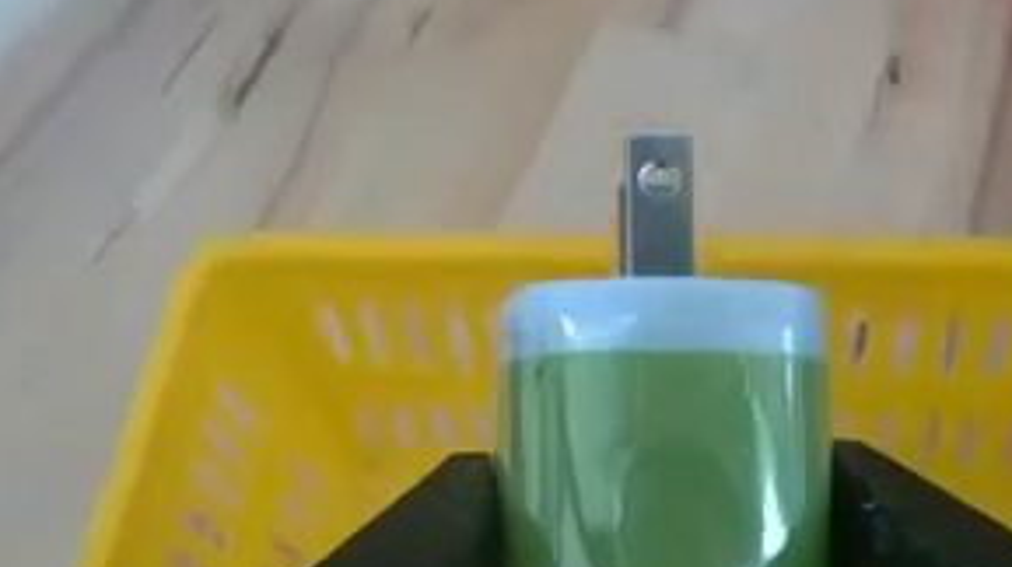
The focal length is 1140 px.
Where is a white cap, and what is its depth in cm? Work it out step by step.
Position in the image: (660, 316)
Edge pixels: (502, 319), (820, 315)
Size in the image = √((820 - 502)² + (319 - 315)²) = 318 px
True size ≈ 2.7 cm
Distance = focal length × true size / size in the image = 1140 × 2.7 / 318 = 9.7 cm
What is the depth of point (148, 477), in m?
0.16
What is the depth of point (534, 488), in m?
0.09
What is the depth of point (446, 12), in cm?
29.4
